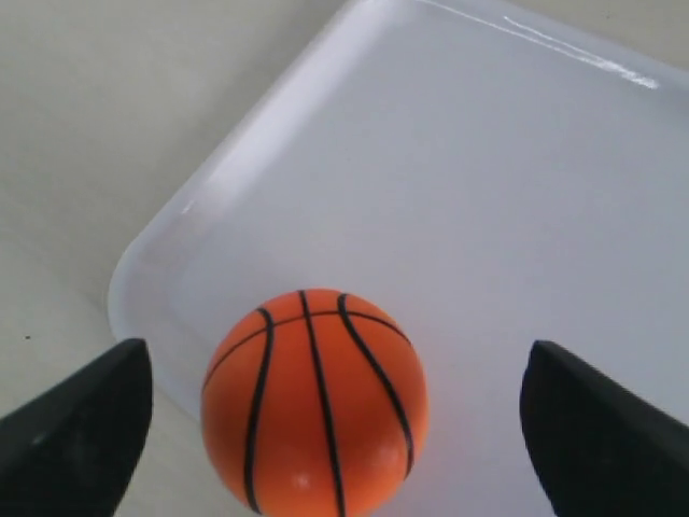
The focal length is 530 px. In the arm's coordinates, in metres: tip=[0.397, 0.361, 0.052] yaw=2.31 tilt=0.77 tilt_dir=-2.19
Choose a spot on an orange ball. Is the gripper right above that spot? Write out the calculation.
Orange ball: pixel (314, 402)
Spot straight below the gripper: (340, 377)
Offset right in the picture ≈ -0.005 m
Offset up in the picture ≈ -0.005 m
Picture right, in the arm's axes = (cos(yaw), sin(yaw)) = (cos(2.31), sin(2.31)) = (-0.674, 0.739)
Picture up, in the arm's axes = (-sin(yaw), cos(yaw)) = (-0.739, -0.674)
Move = offset right × picture right + offset up × picture up = -0.005 × (-0.674, 0.739) + (-0.005) × (-0.739, -0.674) = (0.007, 0.000) m
New position = tip + move = (0.397, 0.361) + (0.007, 0.000) = (0.404, 0.361) m
Length of the move = √(0.007² + 0.000²) = 0.007 m
Lined up (within 0.02 m)? 0.007 < 0.02, so yes
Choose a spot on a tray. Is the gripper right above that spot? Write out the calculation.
Tray: pixel (517, 173)
Spot straight below the gripper: (340, 377)
Offset right in the picture ≈ 0.054 m
Offset up in the picture ≈ 0.077 m
Picture right, in the arm's axes = (cos(yaw), sin(yaw)) = (cos(2.31), sin(2.31)) = (-0.674, 0.739)
Picture up, in the arm's axes = (-sin(yaw), cos(yaw)) = (-0.739, -0.674)
Move = offset right × picture right + offset up × picture up = 0.054 × (-0.674, 0.739) + 0.077 × (-0.739, -0.674) = (-0.093, -0.012) m
New position = tip + move = (0.397, 0.361) + (-0.093, -0.012) = (0.304, 0.349) m
Length of the move = √((-0.093)² + (-0.012)²) = 0.094 m
Lined up (within 0.02 m)? 0.094 ≥ 0.02, so no
